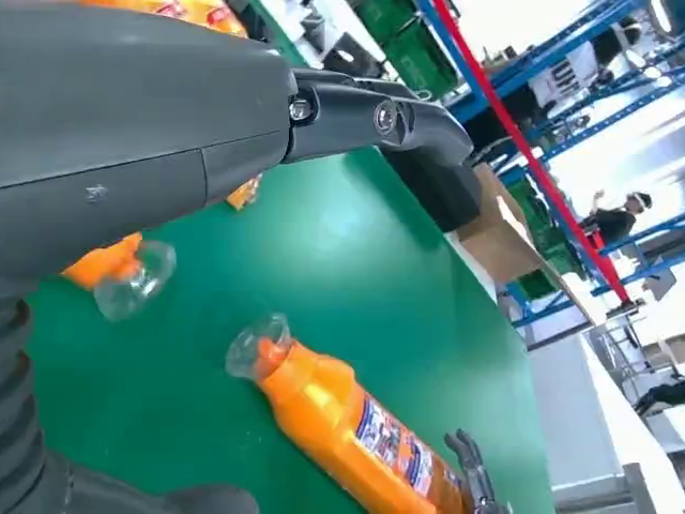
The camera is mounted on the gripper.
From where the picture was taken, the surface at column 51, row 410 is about 27.8 cm away.
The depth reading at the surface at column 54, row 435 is 27.2 cm.
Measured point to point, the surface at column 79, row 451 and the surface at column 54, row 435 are 1.8 cm apart.
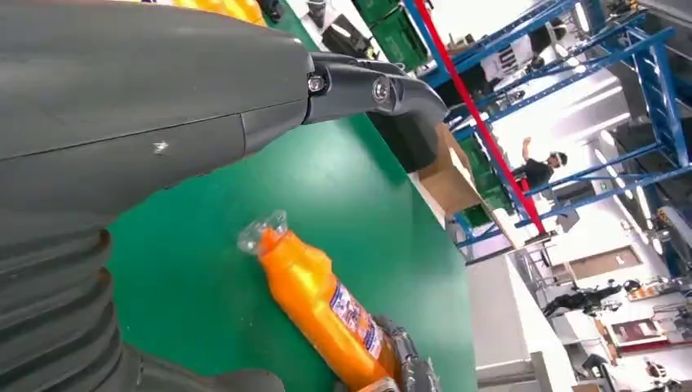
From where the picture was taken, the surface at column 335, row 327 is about 39.0 cm away.
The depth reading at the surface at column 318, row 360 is 43.1 cm.
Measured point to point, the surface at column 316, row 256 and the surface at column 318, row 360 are 13.6 cm apart.
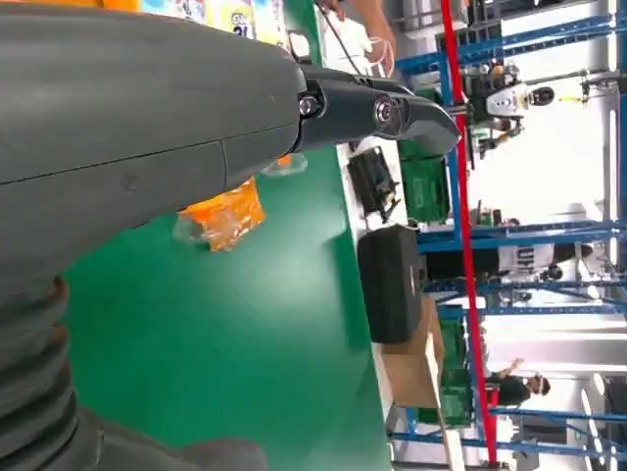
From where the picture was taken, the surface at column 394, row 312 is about 91.9 cm away.
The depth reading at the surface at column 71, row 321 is 35.4 cm.
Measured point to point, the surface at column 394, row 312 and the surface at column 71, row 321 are 68.6 cm apart.
